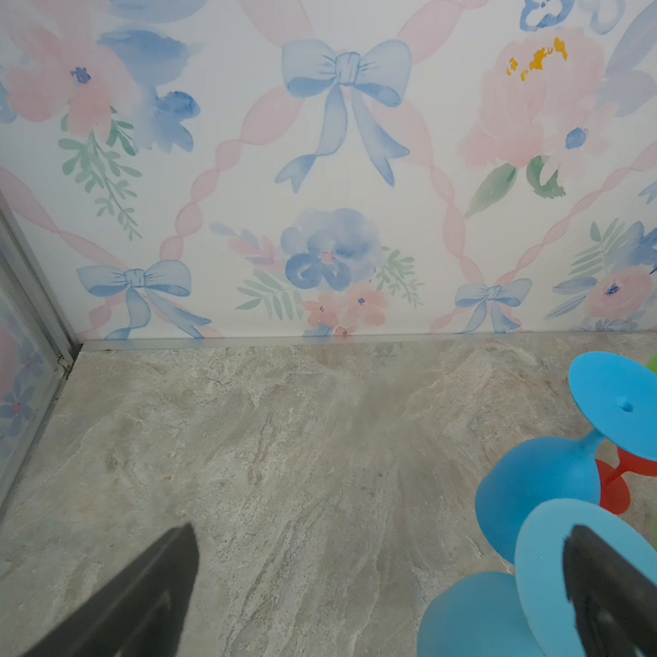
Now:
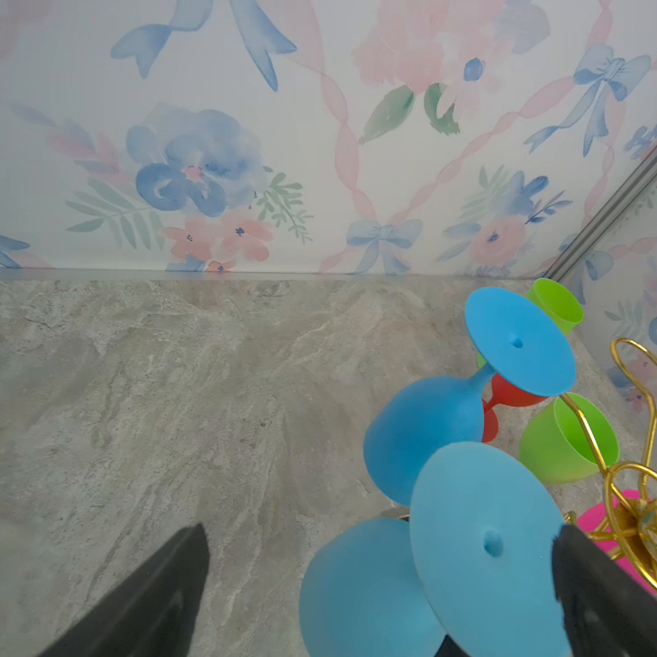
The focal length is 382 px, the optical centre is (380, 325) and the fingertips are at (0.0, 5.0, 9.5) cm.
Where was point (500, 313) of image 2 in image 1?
[606, 376]
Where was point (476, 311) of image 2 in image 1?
[579, 375]
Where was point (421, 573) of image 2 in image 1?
[529, 623]
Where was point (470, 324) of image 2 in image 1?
[572, 387]
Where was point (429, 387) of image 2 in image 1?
[539, 447]
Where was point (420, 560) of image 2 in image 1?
[526, 611]
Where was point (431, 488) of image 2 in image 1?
[530, 540]
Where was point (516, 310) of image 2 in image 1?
[625, 373]
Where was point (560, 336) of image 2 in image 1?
out of view
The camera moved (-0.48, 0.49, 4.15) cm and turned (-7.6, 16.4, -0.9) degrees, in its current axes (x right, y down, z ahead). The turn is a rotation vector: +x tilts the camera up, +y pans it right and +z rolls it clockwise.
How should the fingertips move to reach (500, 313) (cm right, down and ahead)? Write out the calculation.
In image 1: (606, 376)
Lens distortion: small
Corrected for the turn = (606, 376) rotated by (7.6, -16.4, 0.9) degrees = (475, 324)
Disparity in x = 475 - 500 = -25 px
Pixels from centre = 475 - 380 = 95 px
Depth = (focal length · move right - pixels from centre · move ahead) / disparity = (382 · (-0.48) - 95 · 4.15) / (-25) = (-183.36 - 394.25) / (-25) = -577.61 / (-25) = 23.1 cm
Right of the camera = (x - centre x) · depth / focal length = (500 - 380) · 23.1 / 382 = 7.3 cm
Down from the camera = (y - centre y) · depth / focal length = (313 - 325) · 23.1 / 382 = -0.7 cm
From the fingertips = (right, down, depth) - fingertips = (7.3, -0.7, 23.1) - (0.0, 5.0, 9.5) = (7.3, -5.7, 13.6) cm
Between the fingers? no
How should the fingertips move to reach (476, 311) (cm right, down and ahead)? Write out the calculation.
In image 1: (579, 375)
Lens distortion: small
Corrected for the turn = (579, 375) rotated by (7.6, -16.4, 0.9) degrees = (454, 323)
Disparity in x = 454 - 476 = -22 px
Pixels from centre = 454 - 380 = 74 px
Depth = (focal length · move right - pixels from centre · move ahead) / disparity = (382 · (-0.48) - 74 · 4.15) / (-22) = (-183.36 - 307.1) / (-22) = -490.46 / (-22) = 22.3 cm
Right of the camera = (x - centre x) · depth / focal length = (476 - 380) · 22.3 / 382 = 5.6 cm
Down from the camera = (y - centre y) · depth / focal length = (311 - 325) · 22.3 / 382 = -0.8 cm
From the fingertips = (right, down, depth) - fingertips = (5.6, -0.8, 22.3) - (0.0, 5.0, 9.5) = (5.6, -5.8, 12.8) cm
Between the fingers? no
